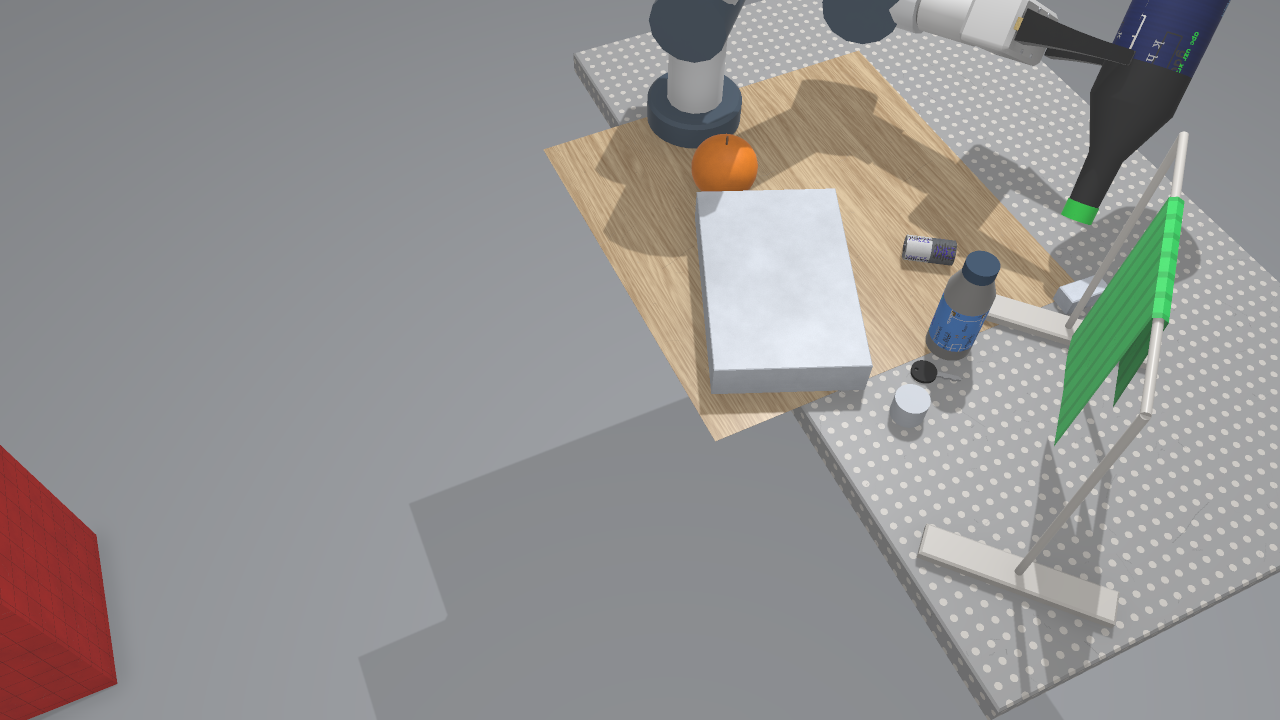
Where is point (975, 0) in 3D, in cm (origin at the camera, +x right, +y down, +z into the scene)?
(31.8, -34.1, 92.1)

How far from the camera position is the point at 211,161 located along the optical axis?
96.14 inches

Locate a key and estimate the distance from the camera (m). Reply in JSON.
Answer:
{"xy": [929, 372], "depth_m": 0.928}

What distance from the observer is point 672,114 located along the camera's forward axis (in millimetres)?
1090

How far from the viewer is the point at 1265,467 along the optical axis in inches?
34.39

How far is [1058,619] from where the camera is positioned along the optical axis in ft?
2.599

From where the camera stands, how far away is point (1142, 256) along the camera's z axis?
718mm

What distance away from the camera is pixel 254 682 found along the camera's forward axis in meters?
1.697

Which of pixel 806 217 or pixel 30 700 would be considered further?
pixel 30 700

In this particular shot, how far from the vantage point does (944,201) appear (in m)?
1.062

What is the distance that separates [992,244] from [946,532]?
355 mm

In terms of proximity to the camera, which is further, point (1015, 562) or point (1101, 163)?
point (1101, 163)

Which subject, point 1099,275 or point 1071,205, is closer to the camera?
point 1099,275

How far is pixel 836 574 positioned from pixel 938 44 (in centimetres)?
99.5

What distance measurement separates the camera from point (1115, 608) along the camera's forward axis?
78.5cm

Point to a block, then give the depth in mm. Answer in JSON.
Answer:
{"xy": [1074, 293], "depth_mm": 961}

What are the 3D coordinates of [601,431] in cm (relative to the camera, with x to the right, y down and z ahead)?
(-7.9, 14.7, 199.1)

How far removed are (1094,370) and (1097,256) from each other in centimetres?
32.7

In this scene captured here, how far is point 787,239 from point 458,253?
141.9cm
